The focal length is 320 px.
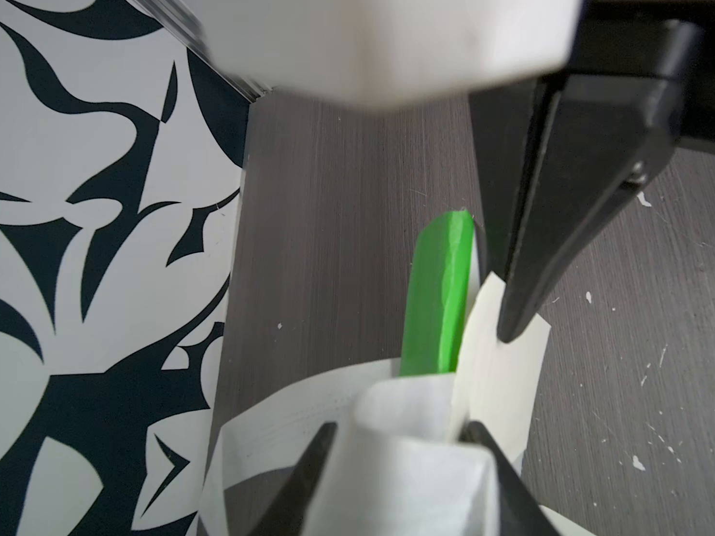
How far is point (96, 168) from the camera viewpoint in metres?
0.438

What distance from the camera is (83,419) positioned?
400mm

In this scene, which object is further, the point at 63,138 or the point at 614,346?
the point at 63,138

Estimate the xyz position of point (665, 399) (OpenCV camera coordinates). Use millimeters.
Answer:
(266, 107, 252)

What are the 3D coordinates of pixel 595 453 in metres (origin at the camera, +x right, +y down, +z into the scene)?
(0.213, 0.155, 0.269)

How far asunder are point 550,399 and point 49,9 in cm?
67.9

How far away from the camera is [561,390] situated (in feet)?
0.956

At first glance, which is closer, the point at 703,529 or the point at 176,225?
the point at 703,529

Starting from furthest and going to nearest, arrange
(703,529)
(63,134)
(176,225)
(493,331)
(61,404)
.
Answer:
(176,225), (63,134), (61,404), (703,529), (493,331)

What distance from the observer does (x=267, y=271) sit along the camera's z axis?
0.507 meters

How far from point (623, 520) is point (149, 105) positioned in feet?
2.321

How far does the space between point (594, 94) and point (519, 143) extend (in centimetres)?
1.9

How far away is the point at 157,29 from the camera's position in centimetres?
51.6

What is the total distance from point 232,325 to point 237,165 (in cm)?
27.3

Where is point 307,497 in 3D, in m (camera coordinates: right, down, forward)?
(-0.010, 0.044, 0.071)

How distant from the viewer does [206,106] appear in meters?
0.574

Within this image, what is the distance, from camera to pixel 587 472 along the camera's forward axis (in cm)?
27.0

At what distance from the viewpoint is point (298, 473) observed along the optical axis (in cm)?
7.7

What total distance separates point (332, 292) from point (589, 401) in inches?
12.04

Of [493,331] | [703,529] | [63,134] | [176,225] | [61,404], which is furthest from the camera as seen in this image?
[176,225]

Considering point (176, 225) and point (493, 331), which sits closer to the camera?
point (493, 331)

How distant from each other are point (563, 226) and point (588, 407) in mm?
288

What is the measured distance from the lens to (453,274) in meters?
0.097
